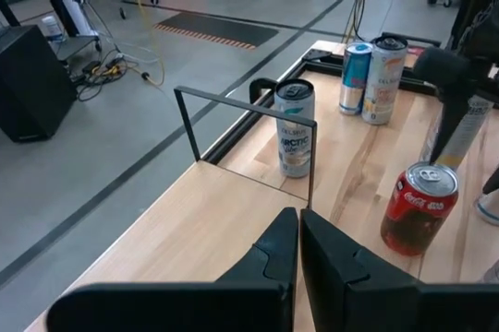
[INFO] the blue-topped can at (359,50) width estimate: 0.045m.
